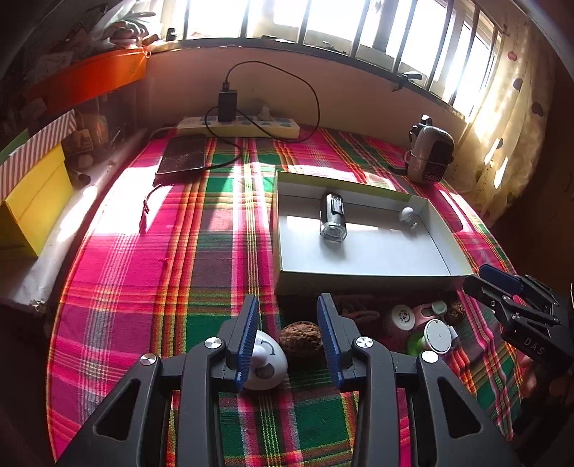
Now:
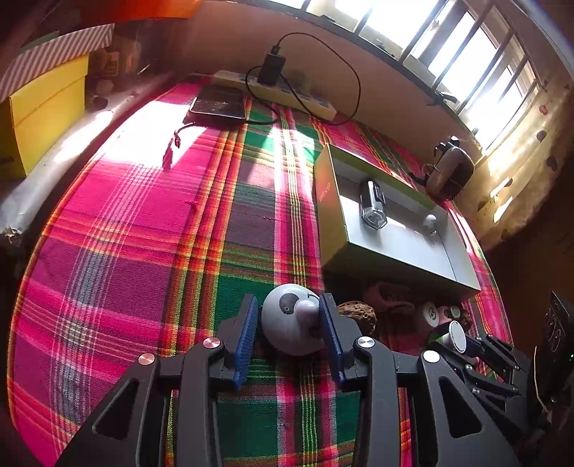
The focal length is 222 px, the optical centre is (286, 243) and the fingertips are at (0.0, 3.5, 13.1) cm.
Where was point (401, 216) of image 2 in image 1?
[374, 217]
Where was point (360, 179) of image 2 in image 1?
[321, 193]
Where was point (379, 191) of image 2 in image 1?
[337, 202]
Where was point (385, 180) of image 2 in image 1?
[347, 188]
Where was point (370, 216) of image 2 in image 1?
[328, 231]
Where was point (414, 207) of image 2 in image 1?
[388, 204]
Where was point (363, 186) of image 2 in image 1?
[323, 201]
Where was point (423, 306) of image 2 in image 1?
[392, 311]
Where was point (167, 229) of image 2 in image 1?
[147, 285]
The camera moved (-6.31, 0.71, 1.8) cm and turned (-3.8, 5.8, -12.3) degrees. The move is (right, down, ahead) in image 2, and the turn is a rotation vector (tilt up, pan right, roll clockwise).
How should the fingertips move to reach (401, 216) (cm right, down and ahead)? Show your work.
Same point in image 1: (374, 217)
Lens distortion: too large to triangulate
Estimated depth: about 27.6 cm
Right of the camera: about 15.9 cm
Down from the camera: about -3.9 cm
Offset = (right, down, depth) - fingertips = (15.9, -3.9, 27.6) - (0.0, 3.5, 13.1) = (15.9, -7.4, 14.5) cm
Would closing now pinch that exact spot? no
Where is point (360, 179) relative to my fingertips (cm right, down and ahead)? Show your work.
Same point in image 1: (321, 193)
Lens distortion: too large to triangulate
Estimated depth: about 26.5 cm
Right of the camera: about 9.5 cm
Down from the camera: about -8.3 cm
Offset = (right, down, depth) - fingertips = (9.5, -8.3, 26.5) - (0.0, 3.5, 13.1) = (9.5, -11.8, 13.4) cm
Would closing now pinch that exact spot? no
